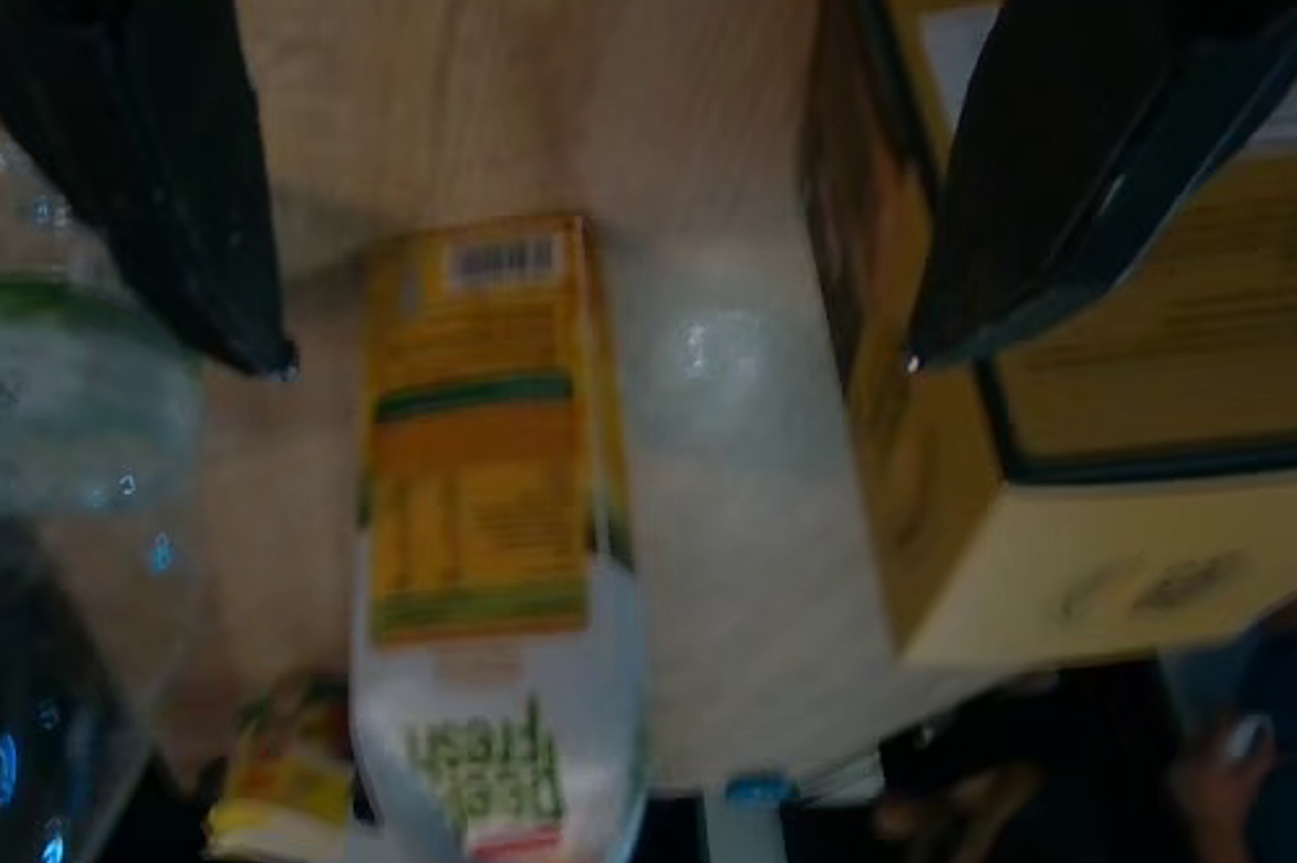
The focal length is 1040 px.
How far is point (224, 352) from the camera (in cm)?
10.3
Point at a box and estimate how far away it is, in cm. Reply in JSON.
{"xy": [1113, 489], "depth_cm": 16.4}
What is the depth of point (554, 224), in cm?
29.7
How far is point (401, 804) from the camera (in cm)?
25.6
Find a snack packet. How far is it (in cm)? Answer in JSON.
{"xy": [495, 596], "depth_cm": 25.6}
